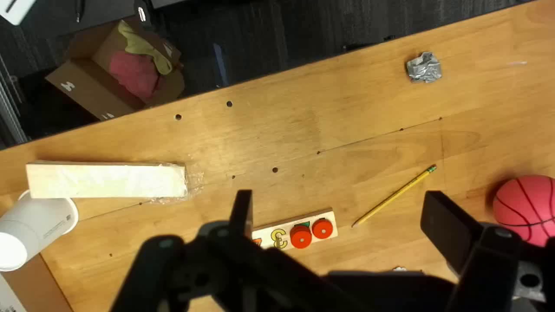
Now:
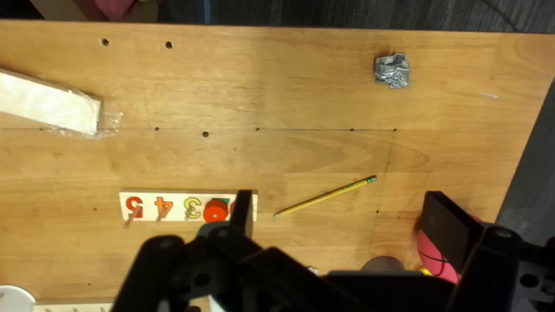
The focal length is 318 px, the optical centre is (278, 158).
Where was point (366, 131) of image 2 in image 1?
[414, 127]
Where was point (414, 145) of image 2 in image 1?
[462, 127]
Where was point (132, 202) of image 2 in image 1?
hidden
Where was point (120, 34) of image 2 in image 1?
[189, 107]
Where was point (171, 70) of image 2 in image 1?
[235, 124]
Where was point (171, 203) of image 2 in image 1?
[259, 240]
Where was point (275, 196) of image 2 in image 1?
[349, 208]
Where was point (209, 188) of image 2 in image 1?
[289, 217]
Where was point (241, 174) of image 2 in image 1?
[313, 196]
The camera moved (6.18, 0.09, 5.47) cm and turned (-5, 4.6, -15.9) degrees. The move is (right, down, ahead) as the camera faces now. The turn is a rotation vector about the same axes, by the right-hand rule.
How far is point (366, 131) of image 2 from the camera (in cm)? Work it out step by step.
In image 1: (414, 127)
Lens distortion: small
Corrected for the turn = (414, 127) rotated by (5, -4.6, 15.9) degrees = (393, 135)
Parallax in x = 393 - 366 = 27 px
Pixels from centre = 393 - 278 = 115 px
Depth = (focal length * move right - pixels from centre * move ahead) / parallax = (318 * 6.18 - 115 * 5.47) / 27 = (1965.24 - 629.05) / 27 = 1336.19 / 27 = 49.5 cm
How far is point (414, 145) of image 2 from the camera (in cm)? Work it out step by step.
In image 1: (462, 127)
Lens distortion: small
Corrected for the turn = (462, 127) rotated by (5, -4.6, 15.9) degrees = (436, 148)
Parallax in x = 436 - 414 = 22 px
Pixels from centre = 436 - 278 = 158 px
Depth = (focal length * move right - pixels from centre * move ahead) / parallax = (318 * 6.18 - 158 * 5.47) / 22 = (1965.24 - 864.26) / 22 = 1100.98 / 22 = 50.0 cm
